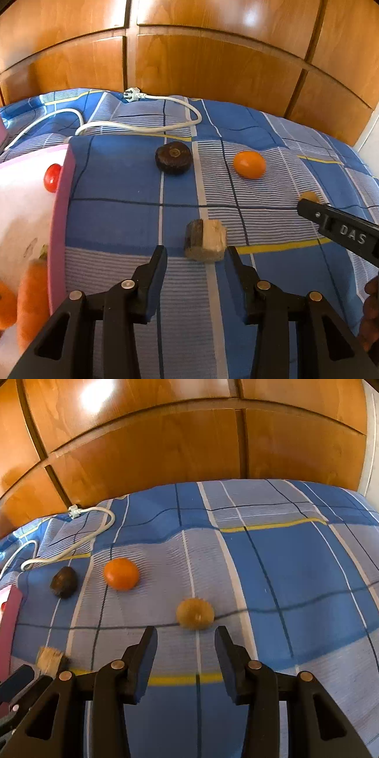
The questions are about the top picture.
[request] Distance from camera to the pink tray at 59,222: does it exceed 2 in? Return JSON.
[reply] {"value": true}
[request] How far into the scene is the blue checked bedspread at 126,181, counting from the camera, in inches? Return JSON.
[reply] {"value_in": 6.9}
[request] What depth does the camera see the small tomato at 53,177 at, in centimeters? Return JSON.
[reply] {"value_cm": 13.6}
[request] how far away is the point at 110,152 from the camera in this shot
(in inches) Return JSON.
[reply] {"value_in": 7.6}
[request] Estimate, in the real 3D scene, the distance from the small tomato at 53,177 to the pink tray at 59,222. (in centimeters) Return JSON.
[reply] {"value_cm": 5.1}
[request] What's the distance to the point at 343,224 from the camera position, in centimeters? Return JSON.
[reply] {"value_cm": 8.0}
